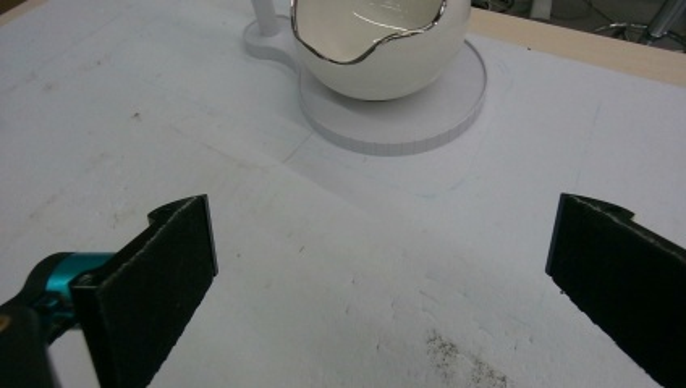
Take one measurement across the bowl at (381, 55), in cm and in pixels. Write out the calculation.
Actual size ≈ 11.8 cm
Opposite edges: (298, 50), (460, 50)
Apparent size = 460 − 298 = 162 px
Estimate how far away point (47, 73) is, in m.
0.39
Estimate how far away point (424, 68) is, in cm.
24.4
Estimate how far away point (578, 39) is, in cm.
36.5
